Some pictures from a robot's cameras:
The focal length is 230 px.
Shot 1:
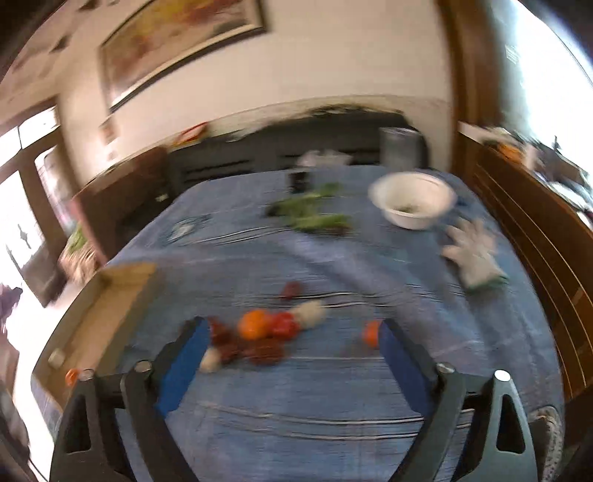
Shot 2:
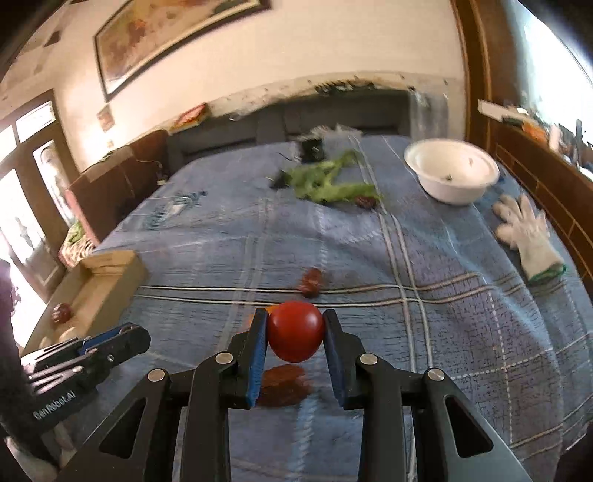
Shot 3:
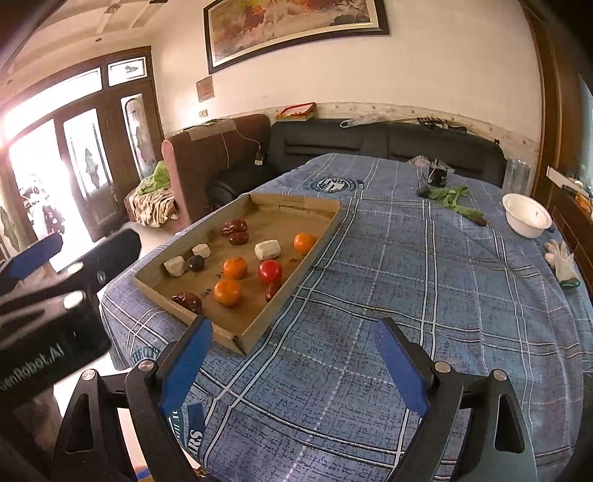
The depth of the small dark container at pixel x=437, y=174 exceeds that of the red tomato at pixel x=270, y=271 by 24 centimeters.
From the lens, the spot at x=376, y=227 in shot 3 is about 38 centimeters away.
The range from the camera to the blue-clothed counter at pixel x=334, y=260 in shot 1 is 32 centimeters.
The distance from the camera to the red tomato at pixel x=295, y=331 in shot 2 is 10 centimeters.
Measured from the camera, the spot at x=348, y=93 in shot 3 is 136 centimeters away.
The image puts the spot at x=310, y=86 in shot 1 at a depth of 119 centimeters.
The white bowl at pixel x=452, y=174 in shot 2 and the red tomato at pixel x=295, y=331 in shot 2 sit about 36 centimeters from each other.
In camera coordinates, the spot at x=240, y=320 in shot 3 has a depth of 24 centimeters.
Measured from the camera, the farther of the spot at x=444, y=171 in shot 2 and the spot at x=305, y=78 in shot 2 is the spot at x=305, y=78 in shot 2.
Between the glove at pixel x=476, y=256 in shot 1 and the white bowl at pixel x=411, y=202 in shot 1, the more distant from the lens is the white bowl.
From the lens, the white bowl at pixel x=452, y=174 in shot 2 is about 28 centimeters away.
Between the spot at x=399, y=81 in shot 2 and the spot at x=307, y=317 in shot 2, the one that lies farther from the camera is the spot at x=399, y=81 in shot 2.
